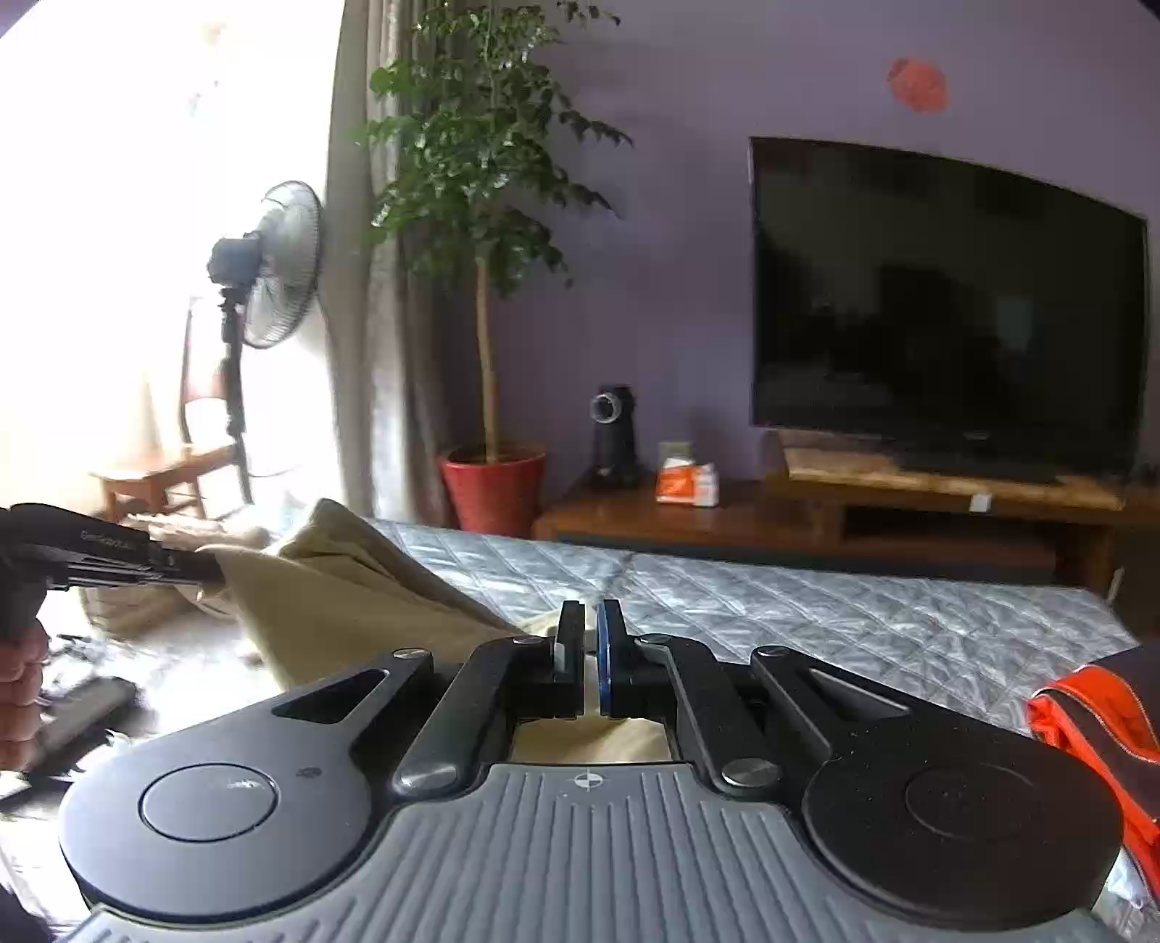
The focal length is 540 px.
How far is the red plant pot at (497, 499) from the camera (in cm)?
118.6
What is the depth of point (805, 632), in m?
0.449
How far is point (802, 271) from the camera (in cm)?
92.0
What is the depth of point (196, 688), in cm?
35.1
